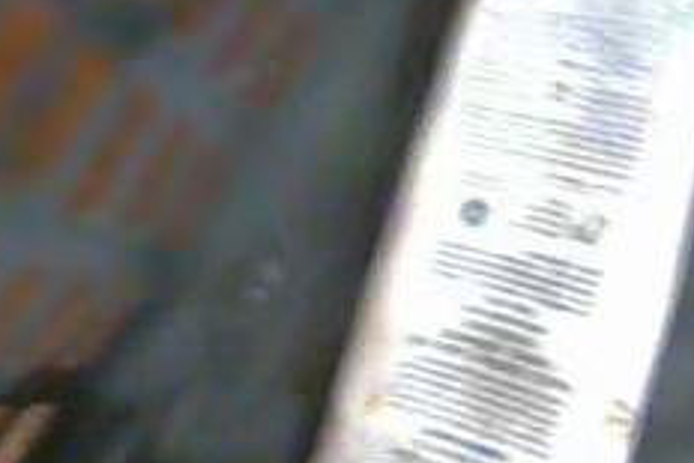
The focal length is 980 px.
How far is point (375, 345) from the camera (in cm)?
21.4
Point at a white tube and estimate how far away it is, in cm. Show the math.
Pixel: (524, 252)
Endpoints: (395, 207), (681, 272)
Size in the image = sqrt((681 - 395)^2 + (272 - 207)^2) = 293 px
Actual size ≈ 6.0 cm
Distance from the camera = focal length * actual size / size in the image = 980 * 6.0 / 293 = 20.1 cm
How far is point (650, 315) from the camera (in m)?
0.196
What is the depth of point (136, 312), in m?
0.232
